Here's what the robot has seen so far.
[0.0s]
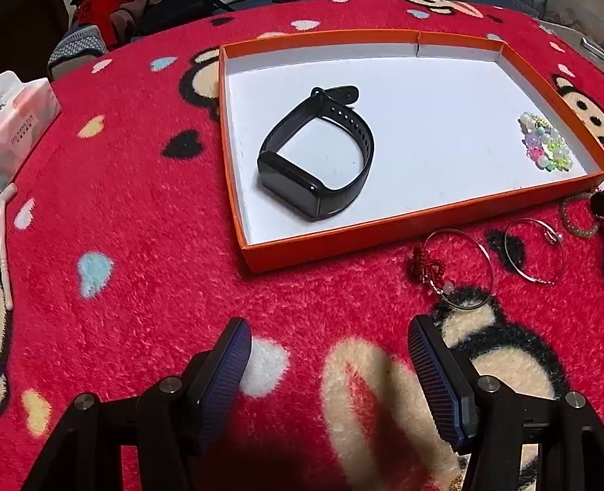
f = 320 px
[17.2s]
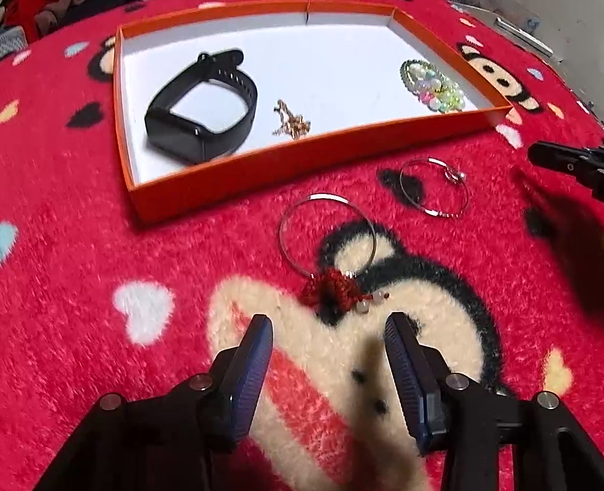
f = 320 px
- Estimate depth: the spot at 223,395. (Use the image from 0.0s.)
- approximately 0.09 meters
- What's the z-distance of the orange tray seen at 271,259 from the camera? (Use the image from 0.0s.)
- approximately 0.15 meters
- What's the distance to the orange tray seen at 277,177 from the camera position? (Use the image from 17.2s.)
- approximately 0.17 meters
